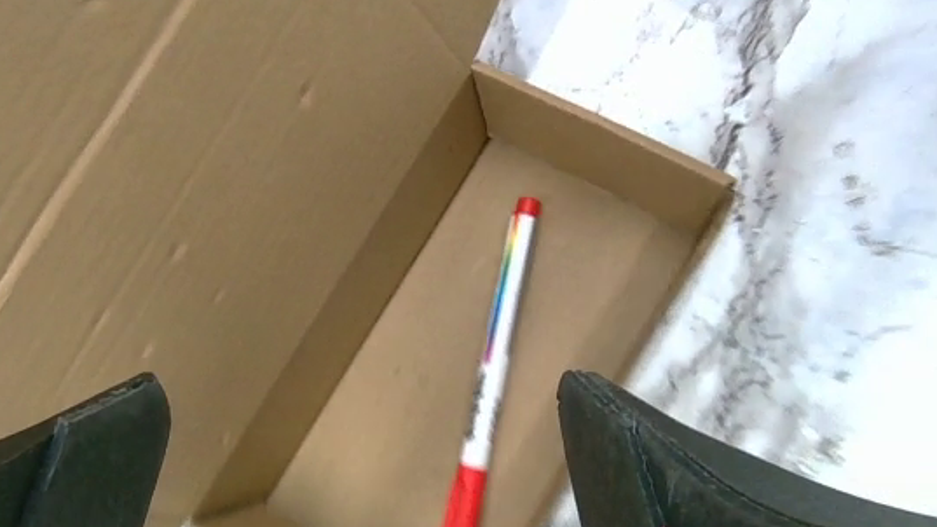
Query: If this photo were rotated 90 degrees clockwise, would the box at (173,128) end up nearer the top or bottom?
Result: top
Query: Which side of the box at (173,128) do I nudge, left or right, so it ends up farther from the middle of the image?
Result: right
